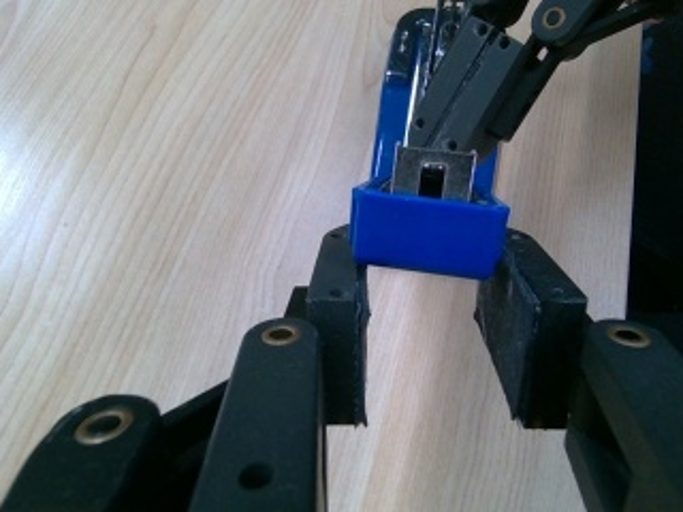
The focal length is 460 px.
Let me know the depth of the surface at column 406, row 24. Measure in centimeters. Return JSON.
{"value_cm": 22.2}
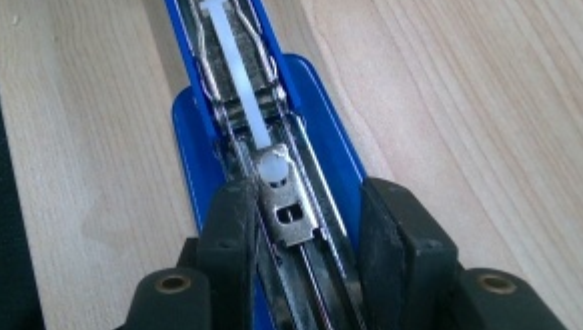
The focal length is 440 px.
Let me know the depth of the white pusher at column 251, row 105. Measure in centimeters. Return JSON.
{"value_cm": 11.3}
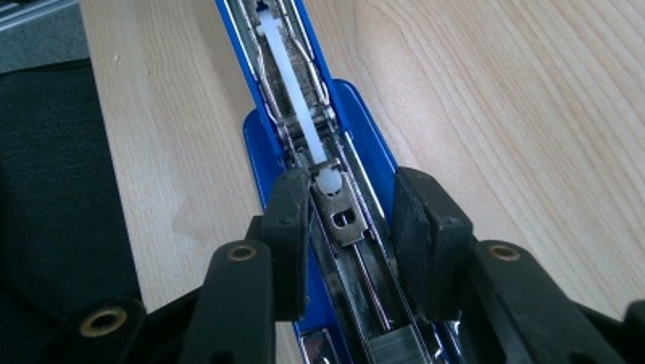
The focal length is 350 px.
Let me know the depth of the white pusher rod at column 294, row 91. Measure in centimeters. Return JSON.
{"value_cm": 9.9}
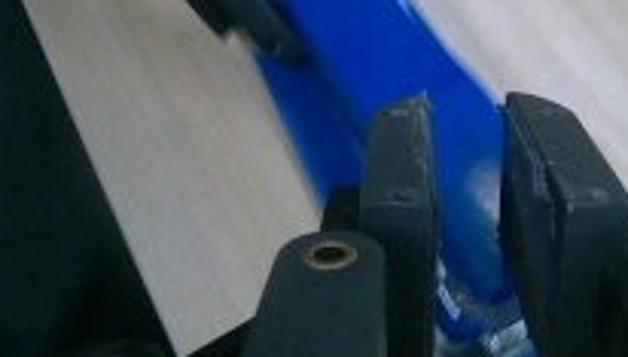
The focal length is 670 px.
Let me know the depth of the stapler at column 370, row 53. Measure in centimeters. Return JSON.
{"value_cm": 16.6}
